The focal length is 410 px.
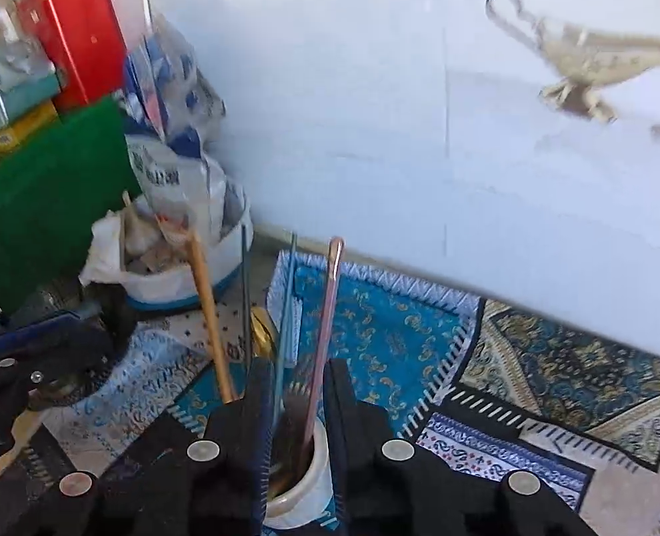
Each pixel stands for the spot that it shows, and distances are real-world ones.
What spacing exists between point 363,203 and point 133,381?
0.33 m

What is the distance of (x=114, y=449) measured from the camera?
0.36m

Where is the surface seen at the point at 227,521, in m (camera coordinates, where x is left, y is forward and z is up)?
(0.017, 0.061, -0.045)

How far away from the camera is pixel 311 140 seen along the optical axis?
393mm

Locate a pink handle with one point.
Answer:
(328, 324)

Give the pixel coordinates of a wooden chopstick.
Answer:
[211,324]

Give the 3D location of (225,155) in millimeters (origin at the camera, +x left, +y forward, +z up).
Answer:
(127, 484, 139)

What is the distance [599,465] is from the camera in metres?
0.28

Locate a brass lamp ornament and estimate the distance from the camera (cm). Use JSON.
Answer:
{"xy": [591, 57], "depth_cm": 19.6}

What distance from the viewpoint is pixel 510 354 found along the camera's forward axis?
1.251 ft

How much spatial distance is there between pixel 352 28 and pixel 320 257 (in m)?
0.26

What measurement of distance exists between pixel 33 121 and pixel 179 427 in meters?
0.44

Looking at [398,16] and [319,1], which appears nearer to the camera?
[398,16]

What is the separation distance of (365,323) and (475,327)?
0.399 ft

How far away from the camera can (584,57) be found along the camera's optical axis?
199 mm

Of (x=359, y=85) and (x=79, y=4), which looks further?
(x=79, y=4)

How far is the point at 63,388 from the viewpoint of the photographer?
1.208ft

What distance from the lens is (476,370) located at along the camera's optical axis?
1.271 feet

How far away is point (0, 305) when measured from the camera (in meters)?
0.41

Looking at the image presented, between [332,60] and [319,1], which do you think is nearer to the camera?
[319,1]
